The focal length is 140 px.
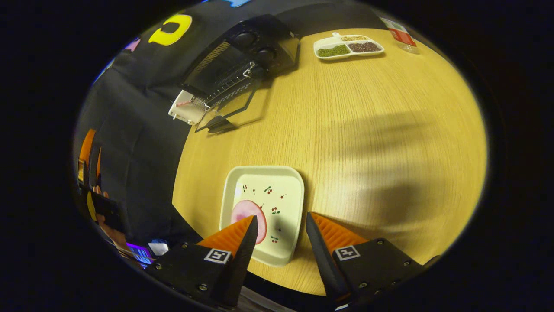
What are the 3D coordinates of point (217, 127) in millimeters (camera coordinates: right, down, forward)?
(-149, -88, 311)

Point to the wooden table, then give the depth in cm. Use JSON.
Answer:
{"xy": [368, 151], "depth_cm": 13.0}

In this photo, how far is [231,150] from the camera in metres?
0.289

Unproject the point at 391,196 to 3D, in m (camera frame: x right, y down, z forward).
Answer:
(0.114, 0.043, 0.100)

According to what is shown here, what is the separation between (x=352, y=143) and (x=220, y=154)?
0.281m

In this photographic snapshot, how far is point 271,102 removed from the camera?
10.15 inches

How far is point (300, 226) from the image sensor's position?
0.148m

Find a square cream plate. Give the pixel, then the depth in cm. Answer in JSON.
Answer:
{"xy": [277, 195], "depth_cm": 17.7}

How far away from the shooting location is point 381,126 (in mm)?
124

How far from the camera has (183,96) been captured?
41.2 centimetres

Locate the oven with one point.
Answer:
(242, 52)

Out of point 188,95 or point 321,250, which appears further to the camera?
point 188,95

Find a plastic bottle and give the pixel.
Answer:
[400, 34]

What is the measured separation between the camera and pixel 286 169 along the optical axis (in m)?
0.165

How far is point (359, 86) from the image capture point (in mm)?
151

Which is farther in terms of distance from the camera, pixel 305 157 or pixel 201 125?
pixel 201 125

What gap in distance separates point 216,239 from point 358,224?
0.136 metres

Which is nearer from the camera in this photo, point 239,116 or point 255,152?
point 255,152

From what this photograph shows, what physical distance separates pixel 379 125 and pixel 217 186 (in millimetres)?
316

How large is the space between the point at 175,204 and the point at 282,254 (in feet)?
2.062

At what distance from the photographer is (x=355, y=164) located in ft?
0.445
